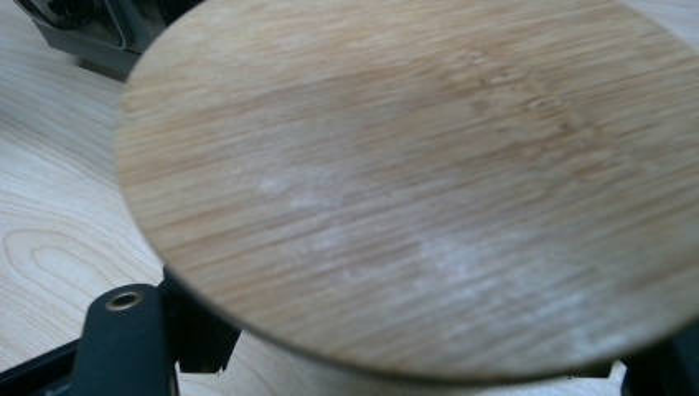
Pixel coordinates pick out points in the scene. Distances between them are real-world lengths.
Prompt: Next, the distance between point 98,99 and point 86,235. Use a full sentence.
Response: Point 86,235 lies at a distance from point 98,99 of about 122 millimetres.

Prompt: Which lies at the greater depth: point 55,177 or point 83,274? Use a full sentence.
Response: Looking at point 55,177 and point 83,274, the one further back is point 55,177.

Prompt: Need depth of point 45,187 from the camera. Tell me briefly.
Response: The camera is separated from point 45,187 by 206 millimetres.

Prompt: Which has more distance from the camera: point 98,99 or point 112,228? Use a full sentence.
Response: Looking at point 112,228 and point 98,99, the one further back is point 98,99.

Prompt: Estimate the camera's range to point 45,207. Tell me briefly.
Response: The z-distance from the camera to point 45,207 is 197 millimetres.

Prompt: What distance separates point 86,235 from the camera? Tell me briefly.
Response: The z-distance from the camera to point 86,235 is 185 millimetres.

